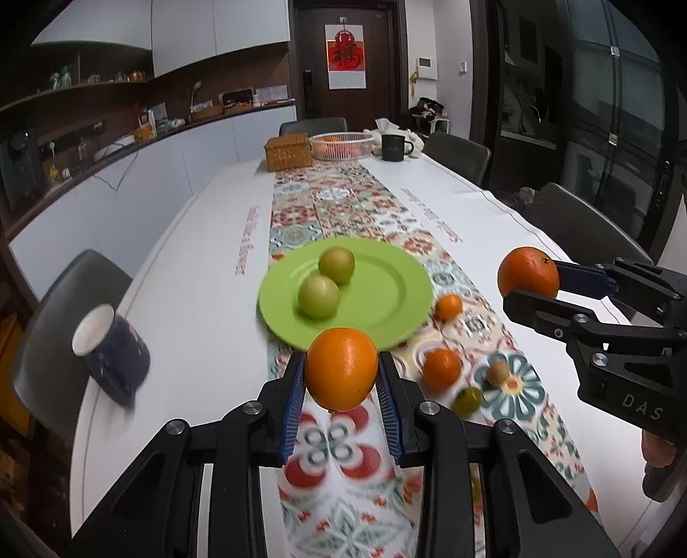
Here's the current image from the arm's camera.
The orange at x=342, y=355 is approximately 0.029 meters in width.
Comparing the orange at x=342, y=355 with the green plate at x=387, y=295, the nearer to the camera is the orange.
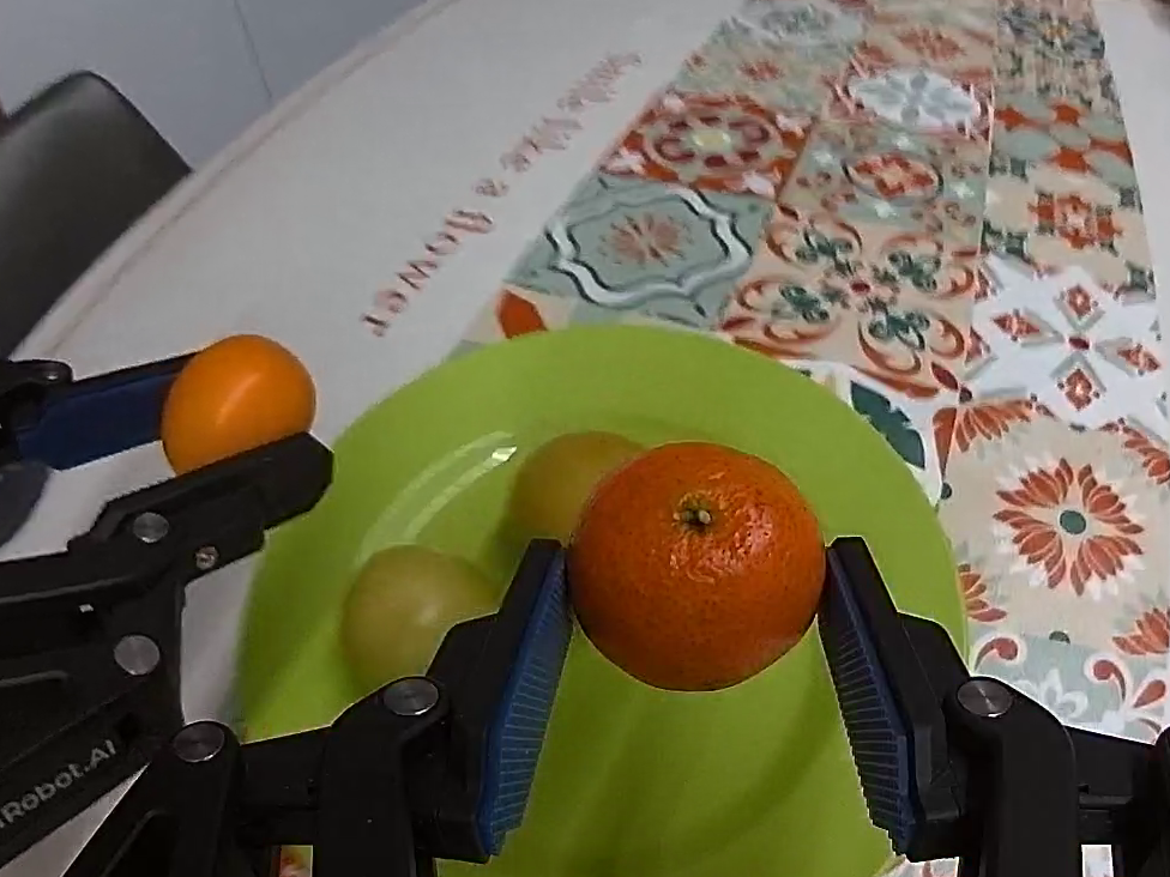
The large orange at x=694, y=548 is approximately 0.038 meters in width.
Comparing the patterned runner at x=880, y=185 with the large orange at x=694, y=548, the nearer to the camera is the large orange.
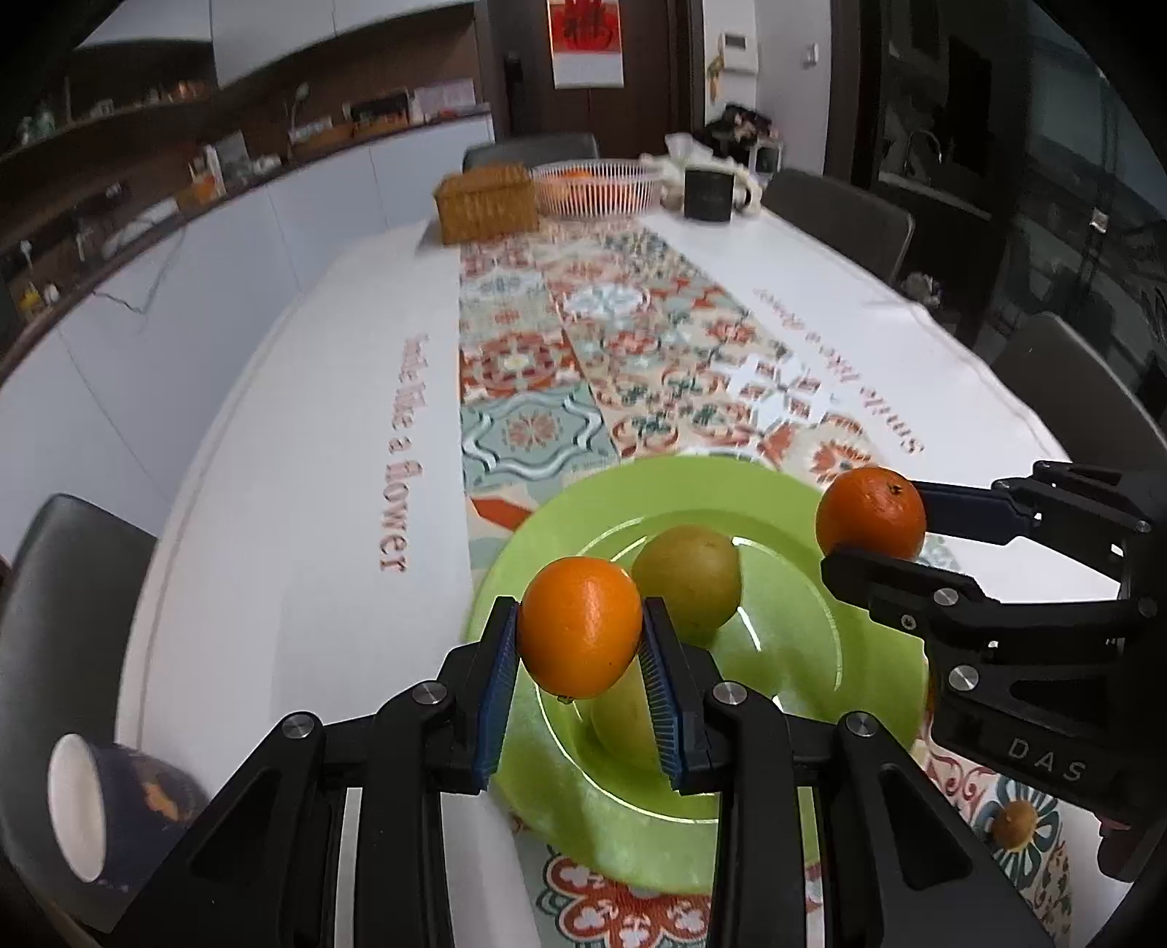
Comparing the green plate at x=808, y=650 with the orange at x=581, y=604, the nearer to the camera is the orange.
